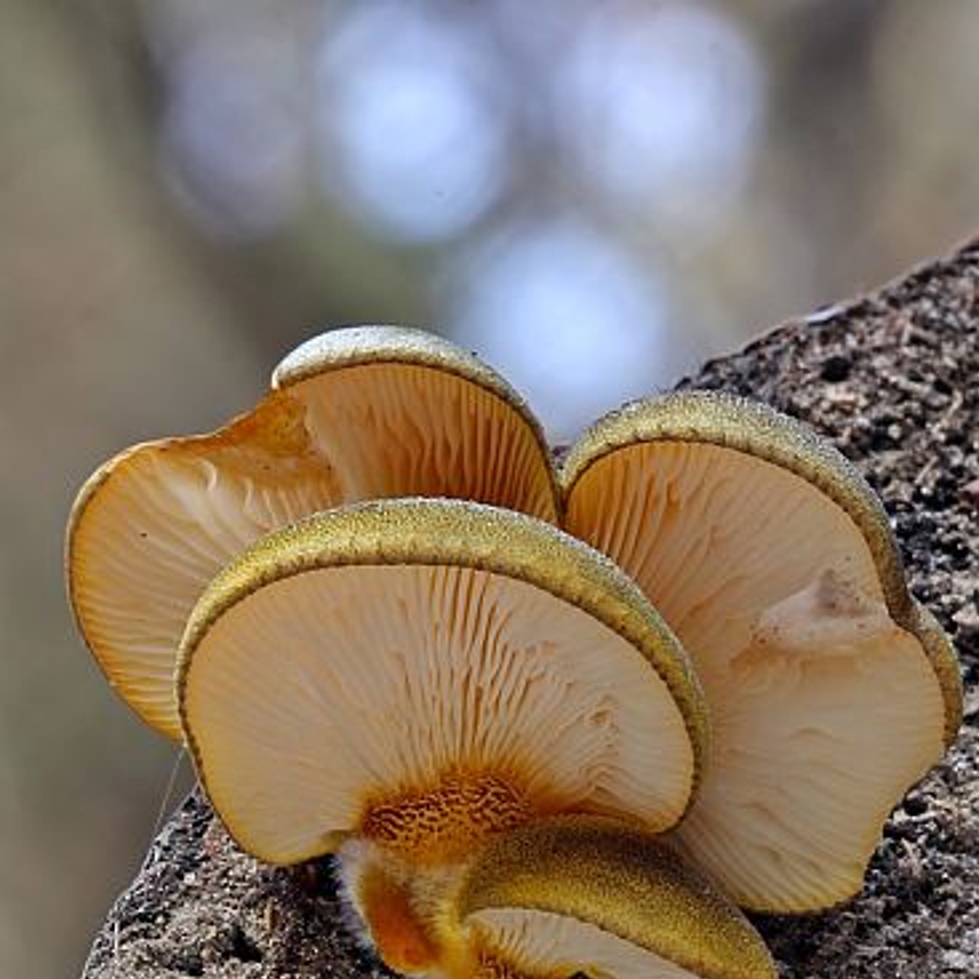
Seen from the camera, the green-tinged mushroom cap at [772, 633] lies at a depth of 23.2 cm.
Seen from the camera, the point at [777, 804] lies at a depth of 23.9 cm.
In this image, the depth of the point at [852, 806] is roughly 23.9 cm.
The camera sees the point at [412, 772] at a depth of 23.2 cm.
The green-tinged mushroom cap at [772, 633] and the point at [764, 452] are 2.1 cm apart.
